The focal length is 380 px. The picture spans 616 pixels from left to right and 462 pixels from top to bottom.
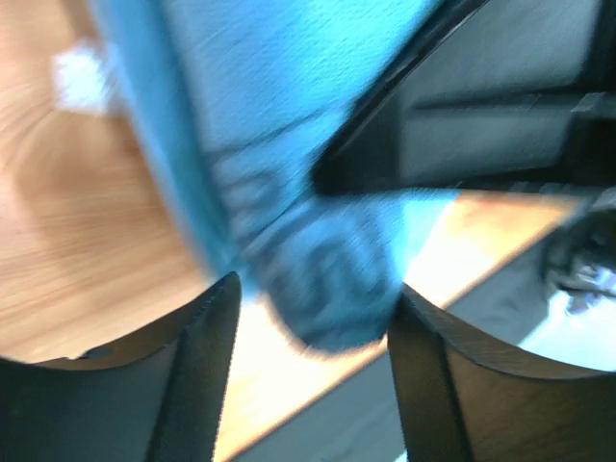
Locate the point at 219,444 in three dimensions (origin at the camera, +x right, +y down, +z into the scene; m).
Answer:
(-0.051, 0.113, 0.199)

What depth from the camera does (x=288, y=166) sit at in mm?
107

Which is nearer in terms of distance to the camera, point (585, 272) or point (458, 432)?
point (458, 432)

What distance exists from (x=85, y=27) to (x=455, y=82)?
11.3 centimetres

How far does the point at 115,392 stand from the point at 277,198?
0.070m

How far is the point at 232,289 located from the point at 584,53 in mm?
119

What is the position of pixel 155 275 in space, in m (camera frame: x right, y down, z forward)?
(-0.065, 0.017, 0.153)

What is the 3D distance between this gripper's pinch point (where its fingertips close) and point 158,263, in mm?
63

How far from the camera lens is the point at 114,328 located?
15.0cm

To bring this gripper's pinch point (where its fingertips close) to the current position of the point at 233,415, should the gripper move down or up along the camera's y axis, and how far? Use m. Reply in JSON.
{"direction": "down", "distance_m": 0.076}

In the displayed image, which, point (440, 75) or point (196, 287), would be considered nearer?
point (440, 75)

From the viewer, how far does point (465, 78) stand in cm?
8.9

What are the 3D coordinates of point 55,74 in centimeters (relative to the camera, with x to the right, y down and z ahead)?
(-8.1, -5.0, 11.6)

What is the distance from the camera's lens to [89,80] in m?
0.121

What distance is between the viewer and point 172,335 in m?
0.087

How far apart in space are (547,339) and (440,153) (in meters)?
0.415

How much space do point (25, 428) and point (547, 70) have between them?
0.115 meters

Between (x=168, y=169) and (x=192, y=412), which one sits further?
(x=168, y=169)

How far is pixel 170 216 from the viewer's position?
0.150 metres

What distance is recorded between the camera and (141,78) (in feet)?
0.380

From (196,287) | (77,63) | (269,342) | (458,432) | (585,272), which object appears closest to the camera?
(458,432)

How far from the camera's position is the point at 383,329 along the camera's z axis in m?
0.123

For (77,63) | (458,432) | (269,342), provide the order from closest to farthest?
(458,432) → (77,63) → (269,342)

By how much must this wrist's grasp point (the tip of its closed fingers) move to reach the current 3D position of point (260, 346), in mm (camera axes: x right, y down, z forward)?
(-27, 38, 46)

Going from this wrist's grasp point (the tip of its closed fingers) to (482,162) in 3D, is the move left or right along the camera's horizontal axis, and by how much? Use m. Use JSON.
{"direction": "right", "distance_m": 0.046}

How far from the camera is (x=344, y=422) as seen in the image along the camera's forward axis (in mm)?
251

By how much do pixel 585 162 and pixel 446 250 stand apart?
17.5cm
